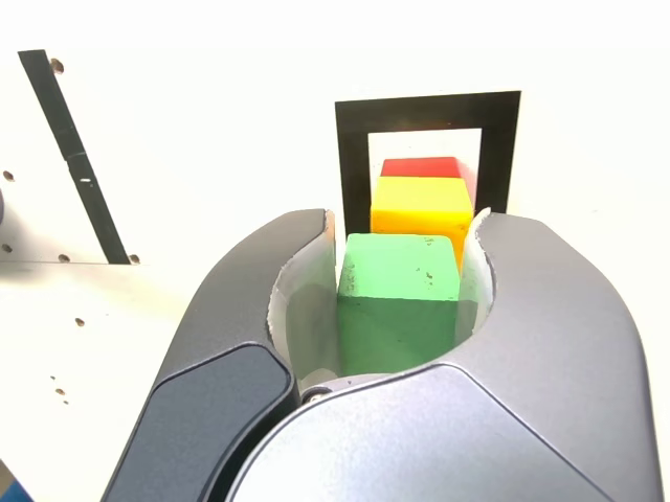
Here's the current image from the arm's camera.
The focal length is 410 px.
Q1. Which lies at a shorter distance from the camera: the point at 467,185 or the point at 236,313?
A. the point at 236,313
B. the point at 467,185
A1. A

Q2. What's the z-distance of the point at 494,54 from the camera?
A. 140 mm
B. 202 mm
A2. B

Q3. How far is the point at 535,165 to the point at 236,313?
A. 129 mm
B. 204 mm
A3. B

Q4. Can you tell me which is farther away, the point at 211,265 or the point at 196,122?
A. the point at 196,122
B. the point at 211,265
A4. B

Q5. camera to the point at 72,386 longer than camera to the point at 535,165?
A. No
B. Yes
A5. B

